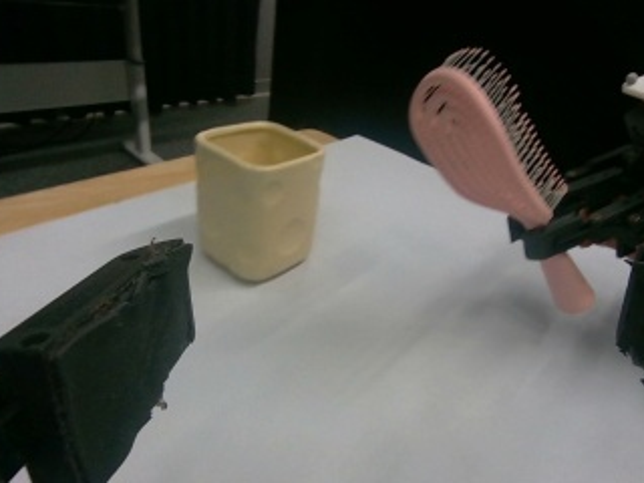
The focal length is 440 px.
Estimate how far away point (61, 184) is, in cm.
155.9
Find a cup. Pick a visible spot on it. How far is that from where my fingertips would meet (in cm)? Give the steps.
Where the fingertips would meet: pixel (401, 270), depth ≈ 11.4 cm
Cup: pixel (238, 226), depth ≈ 33.8 cm
Ahead = object depth - fingertip depth = 33.8 - 11.4 = 22.4 cm
Right of the fingertips ≈ -10.7 cm
Down from the fingertips ≈ -2.0 cm
Total distance = sqrt(ahead^2 + right^2 + down^2) = sqrt(22.4^2 + (-10.7)^2 + (-2.0)^2) = 24.9 cm
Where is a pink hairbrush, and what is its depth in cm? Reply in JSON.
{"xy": [471, 127], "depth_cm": 24.5}
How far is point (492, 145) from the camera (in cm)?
24.5
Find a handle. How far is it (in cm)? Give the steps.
Position in the image: (572, 294)
Edge pixels: (552, 291), (582, 276)
Size in the image = sqrt((582 - 552)^2 + (291 - 276)^2) = 34 px
True size ≈ 2.5 cm
Depth = focal length * true size / size in the image = 440 * 2.5 / 34 = 32.4 cm
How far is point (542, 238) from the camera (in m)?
0.287
